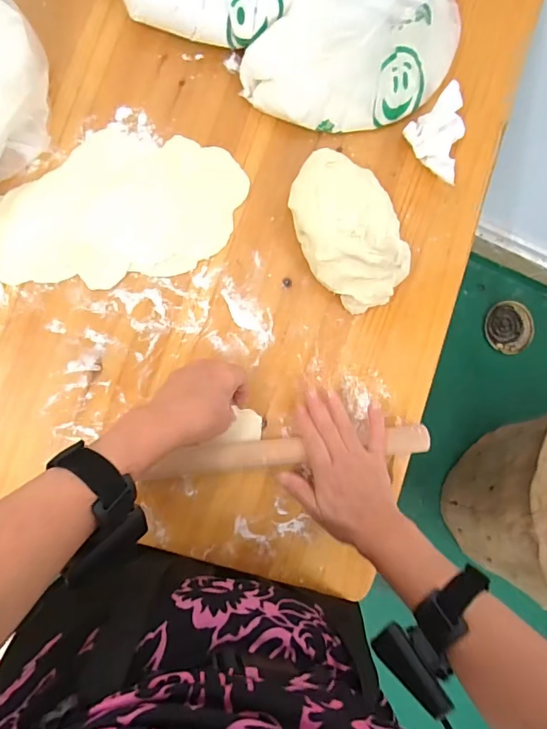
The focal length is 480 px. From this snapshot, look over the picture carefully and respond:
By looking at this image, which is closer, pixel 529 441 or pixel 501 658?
pixel 501 658

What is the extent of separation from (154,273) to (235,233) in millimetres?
92

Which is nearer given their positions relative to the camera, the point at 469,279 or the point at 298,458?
the point at 298,458

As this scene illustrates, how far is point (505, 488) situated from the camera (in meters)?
0.999

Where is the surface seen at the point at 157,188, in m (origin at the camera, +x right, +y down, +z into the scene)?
(-0.113, -0.171, 0.469)

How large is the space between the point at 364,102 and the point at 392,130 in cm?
4.6

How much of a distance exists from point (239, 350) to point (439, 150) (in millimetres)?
301

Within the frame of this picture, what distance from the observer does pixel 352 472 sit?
1.486 feet

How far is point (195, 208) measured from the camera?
0.482 metres

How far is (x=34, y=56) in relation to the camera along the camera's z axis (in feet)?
1.356

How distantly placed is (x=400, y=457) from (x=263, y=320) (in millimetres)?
206

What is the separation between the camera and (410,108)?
52.1cm

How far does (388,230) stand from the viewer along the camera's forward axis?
480mm

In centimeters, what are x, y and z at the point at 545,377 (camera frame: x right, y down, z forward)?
(76.0, 3.6, 134.5)

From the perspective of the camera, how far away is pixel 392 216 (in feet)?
1.586

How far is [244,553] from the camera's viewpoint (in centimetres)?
48.2

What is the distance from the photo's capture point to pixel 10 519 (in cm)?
28.9

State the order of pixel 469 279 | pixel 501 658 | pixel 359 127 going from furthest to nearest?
1. pixel 469 279
2. pixel 359 127
3. pixel 501 658

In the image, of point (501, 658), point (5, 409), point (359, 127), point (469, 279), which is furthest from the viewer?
point (469, 279)

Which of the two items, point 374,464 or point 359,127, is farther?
point 359,127

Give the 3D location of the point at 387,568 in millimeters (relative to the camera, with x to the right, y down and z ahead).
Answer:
(98, 175, 414)

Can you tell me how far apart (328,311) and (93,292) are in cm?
23.8

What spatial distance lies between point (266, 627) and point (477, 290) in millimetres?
1163
